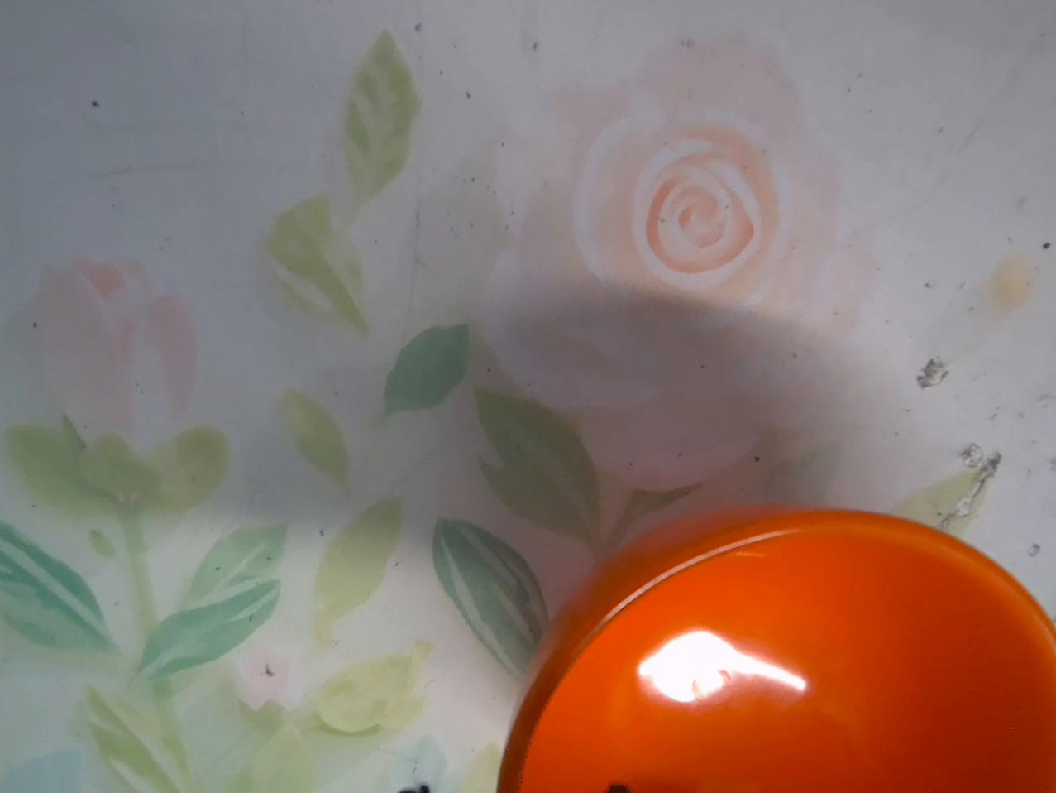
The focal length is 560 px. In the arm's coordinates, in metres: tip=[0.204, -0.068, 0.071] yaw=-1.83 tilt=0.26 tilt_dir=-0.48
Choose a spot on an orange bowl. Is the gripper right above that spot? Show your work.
Orange bowl: at (809, 723)
Spot straight below the gripper: (517, 782)
Error right in the picture ≈ 0.073 m
Error up in the picture ≈ -0.016 m (as if seen from straight overhead; perspective puts the point's pixel above the landing spot)
Picture right, in the arm's axes = (cos(yaw), sin(yaw)) = (cos(-1.83), sin(-1.83)) = (-0.256, -0.967)
Picture up, in the arm's axes = (-sin(yaw), cos(yaw)) = (0.967, -0.256)
Move = error right · picture right + error up · picture up = 0.073 · (-0.256, -0.967) + (-0.016) · (0.967, -0.256) = (-0.034, -0.066) m
New position = tip + move = (0.204, -0.068) + (-0.034, -0.066) = (0.170, -0.134) m
Length of the move = √((-0.034)² + (-0.066)²) = 0.074 m
Lined up (within 0.02 m)? 0.074 ≥ 0.02, so no
